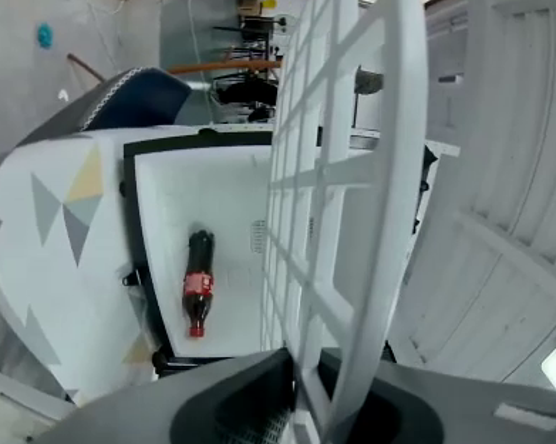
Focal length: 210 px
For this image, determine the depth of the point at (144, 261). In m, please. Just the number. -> 0.348
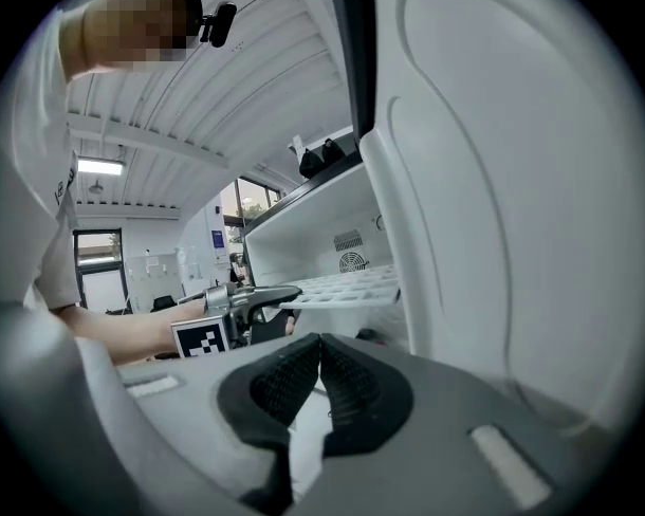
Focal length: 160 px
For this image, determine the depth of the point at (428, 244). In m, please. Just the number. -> 0.088
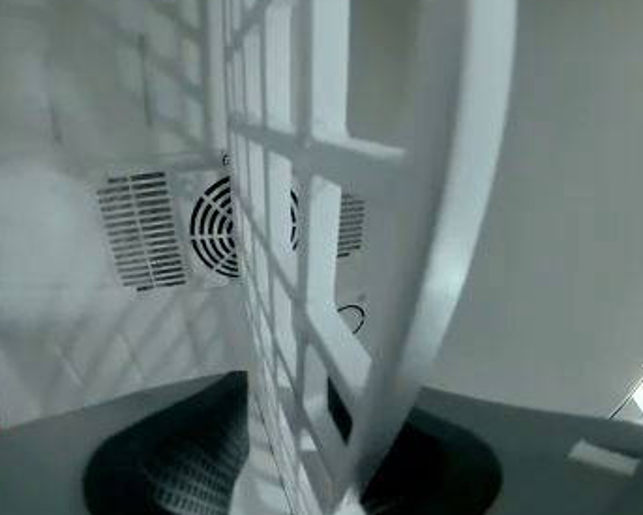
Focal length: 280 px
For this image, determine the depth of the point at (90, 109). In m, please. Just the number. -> 0.120
